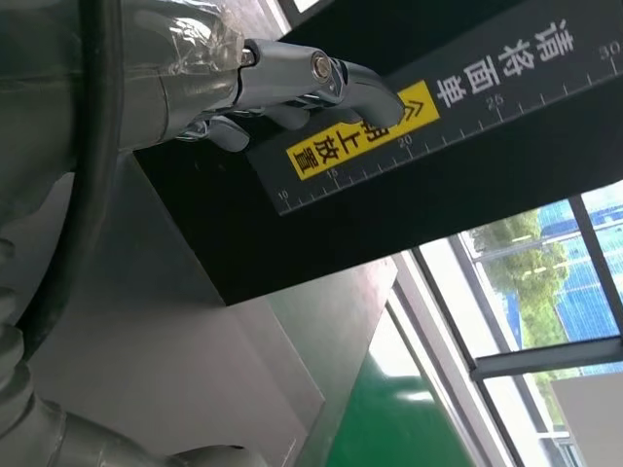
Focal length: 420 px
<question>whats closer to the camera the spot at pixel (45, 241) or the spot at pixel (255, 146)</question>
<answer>the spot at pixel (45, 241)</answer>
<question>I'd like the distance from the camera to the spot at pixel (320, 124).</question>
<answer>229 mm</answer>
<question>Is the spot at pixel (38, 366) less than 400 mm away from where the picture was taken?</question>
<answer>yes</answer>
